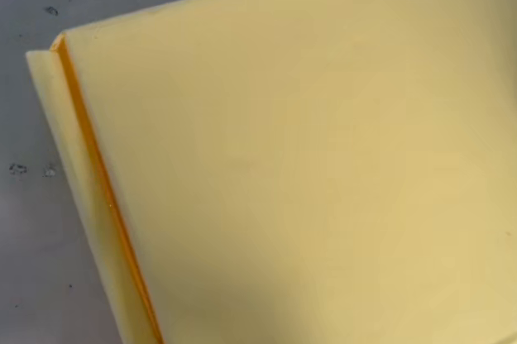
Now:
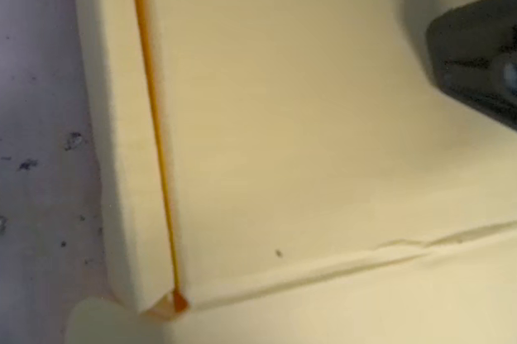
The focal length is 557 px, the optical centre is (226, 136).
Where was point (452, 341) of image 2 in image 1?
out of view
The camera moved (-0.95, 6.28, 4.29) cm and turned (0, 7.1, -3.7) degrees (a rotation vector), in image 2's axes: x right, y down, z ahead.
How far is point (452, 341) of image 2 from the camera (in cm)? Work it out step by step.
Same point in image 1: out of view, so can't triangulate
Depth by eye ~ 10.9 cm
